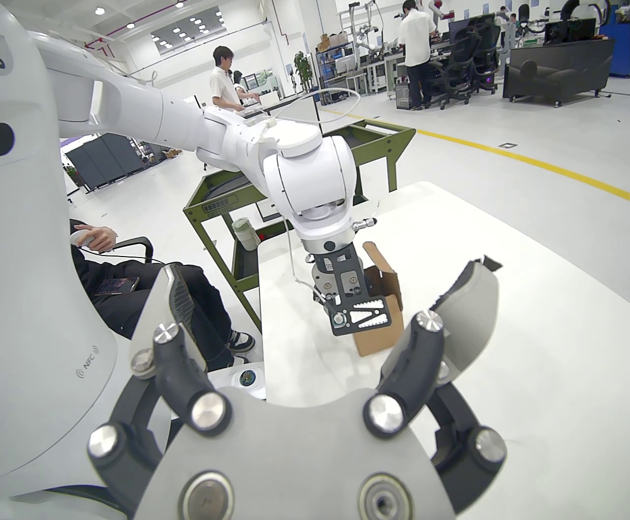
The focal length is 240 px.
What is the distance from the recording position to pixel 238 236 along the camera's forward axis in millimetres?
1014

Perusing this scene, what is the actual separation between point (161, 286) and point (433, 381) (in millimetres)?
107

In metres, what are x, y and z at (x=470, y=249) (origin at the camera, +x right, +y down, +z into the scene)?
(0.359, -0.003, 0.490)

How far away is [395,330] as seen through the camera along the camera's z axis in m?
0.375

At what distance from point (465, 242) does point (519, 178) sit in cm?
180.1

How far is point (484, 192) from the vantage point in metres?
1.666

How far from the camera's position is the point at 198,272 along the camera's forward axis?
912 mm

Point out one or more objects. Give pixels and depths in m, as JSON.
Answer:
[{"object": "carton", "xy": [381, 339], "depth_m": 0.383}]

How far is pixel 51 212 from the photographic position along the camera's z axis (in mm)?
221

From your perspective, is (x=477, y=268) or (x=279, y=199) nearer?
(x=477, y=268)

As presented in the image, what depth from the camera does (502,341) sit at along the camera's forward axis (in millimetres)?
340

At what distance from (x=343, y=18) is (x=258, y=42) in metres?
2.100

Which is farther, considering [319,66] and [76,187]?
[319,66]

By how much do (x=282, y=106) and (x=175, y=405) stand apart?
1.931 metres

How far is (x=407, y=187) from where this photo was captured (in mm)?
753

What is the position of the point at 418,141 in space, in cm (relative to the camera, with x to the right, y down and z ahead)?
(137.1, -131.0, 275.7)

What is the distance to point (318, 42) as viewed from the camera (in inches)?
214.23

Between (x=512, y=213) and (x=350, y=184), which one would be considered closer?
(x=350, y=184)
